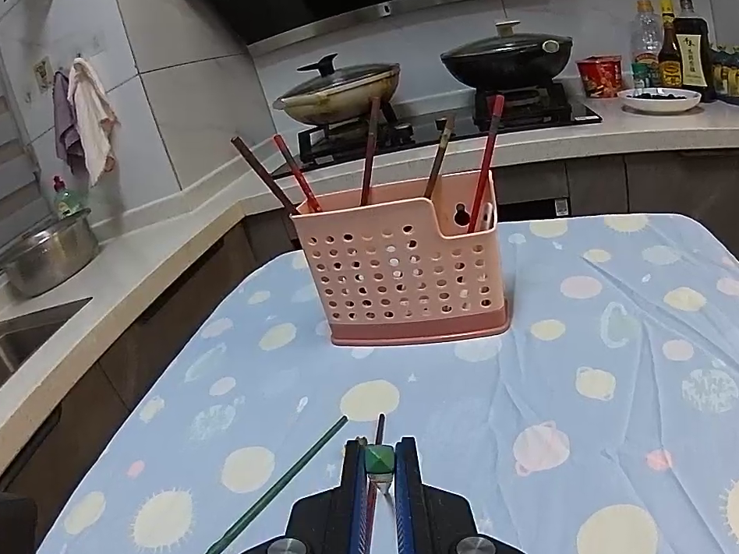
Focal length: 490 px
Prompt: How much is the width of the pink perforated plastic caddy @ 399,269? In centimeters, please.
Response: 18.0 centimeters

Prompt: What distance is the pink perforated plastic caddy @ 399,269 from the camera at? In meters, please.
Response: 0.440 meters

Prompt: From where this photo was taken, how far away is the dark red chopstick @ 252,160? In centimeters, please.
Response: 39.4 centimeters

